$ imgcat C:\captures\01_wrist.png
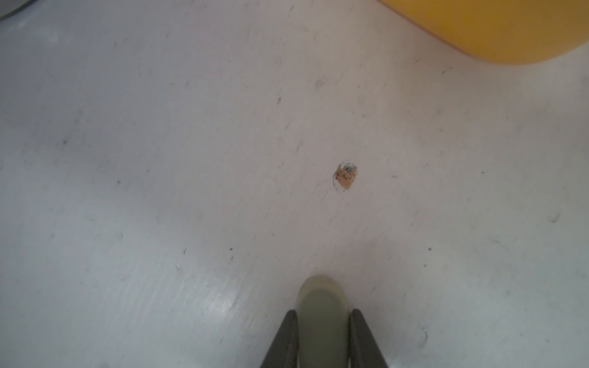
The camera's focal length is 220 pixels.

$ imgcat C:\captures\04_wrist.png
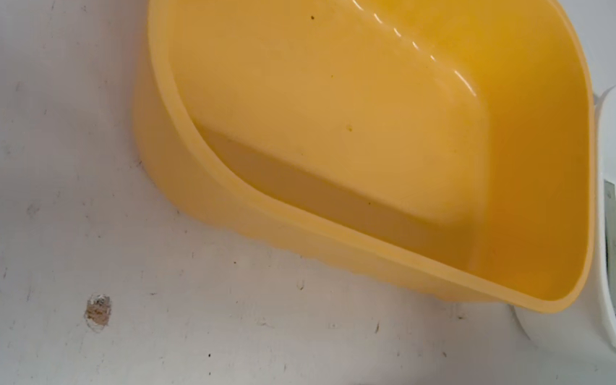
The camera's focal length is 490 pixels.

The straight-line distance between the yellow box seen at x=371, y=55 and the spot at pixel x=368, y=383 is 177mm.
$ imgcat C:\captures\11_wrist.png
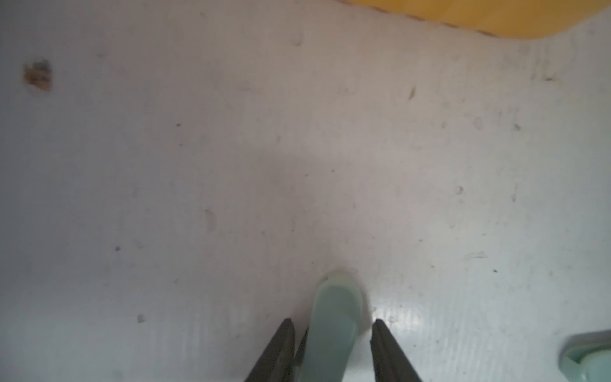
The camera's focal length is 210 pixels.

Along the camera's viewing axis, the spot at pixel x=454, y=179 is 101mm out.
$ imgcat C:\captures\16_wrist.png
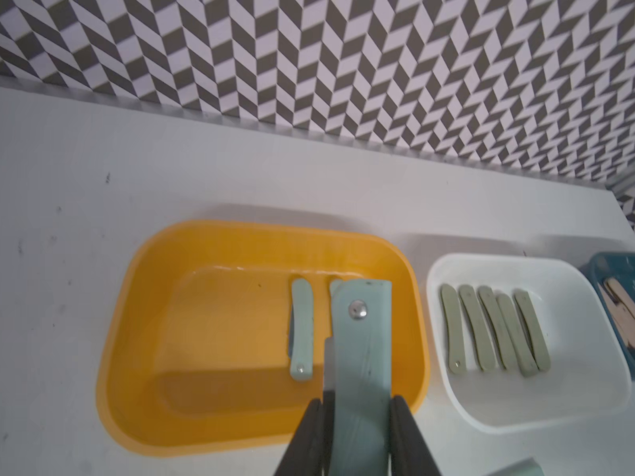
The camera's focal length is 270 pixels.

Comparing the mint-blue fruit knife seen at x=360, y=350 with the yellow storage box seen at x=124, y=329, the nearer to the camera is the mint-blue fruit knife.
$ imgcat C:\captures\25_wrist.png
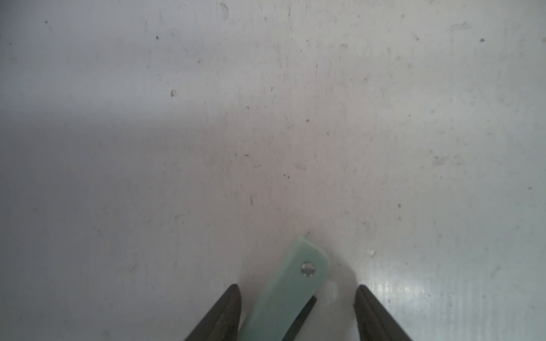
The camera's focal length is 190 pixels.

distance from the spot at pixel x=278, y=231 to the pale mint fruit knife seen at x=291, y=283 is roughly 23mm
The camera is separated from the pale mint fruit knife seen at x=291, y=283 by 85mm.
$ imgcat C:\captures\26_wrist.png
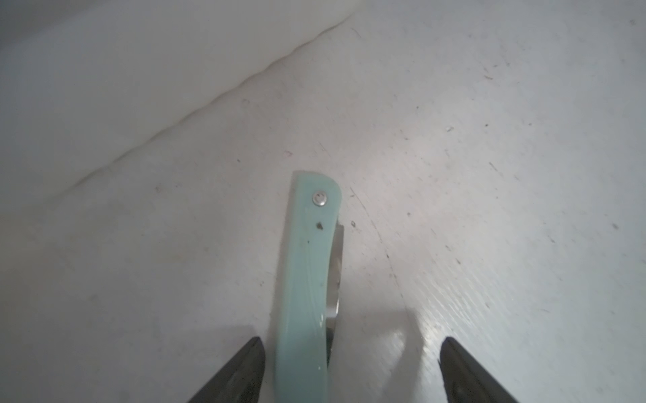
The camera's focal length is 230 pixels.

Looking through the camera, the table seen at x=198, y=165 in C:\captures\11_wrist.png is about 91mm away.
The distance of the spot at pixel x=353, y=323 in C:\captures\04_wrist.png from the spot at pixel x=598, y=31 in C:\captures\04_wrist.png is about 405mm.
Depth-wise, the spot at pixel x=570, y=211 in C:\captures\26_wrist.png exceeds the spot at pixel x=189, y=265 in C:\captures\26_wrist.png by 29mm.
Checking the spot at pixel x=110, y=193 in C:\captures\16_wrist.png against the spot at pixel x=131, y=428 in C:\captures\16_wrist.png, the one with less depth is the spot at pixel x=131, y=428 in C:\captures\16_wrist.png.
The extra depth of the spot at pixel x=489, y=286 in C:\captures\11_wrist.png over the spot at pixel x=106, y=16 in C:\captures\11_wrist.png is 24mm.
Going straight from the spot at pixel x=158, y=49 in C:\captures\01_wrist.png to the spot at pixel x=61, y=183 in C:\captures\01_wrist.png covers 73mm.
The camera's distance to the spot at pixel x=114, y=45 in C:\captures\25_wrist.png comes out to 104mm.
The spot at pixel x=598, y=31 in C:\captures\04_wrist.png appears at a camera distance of 514mm.
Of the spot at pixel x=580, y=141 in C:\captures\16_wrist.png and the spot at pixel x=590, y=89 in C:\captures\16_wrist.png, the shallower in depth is the spot at pixel x=590, y=89 in C:\captures\16_wrist.png.
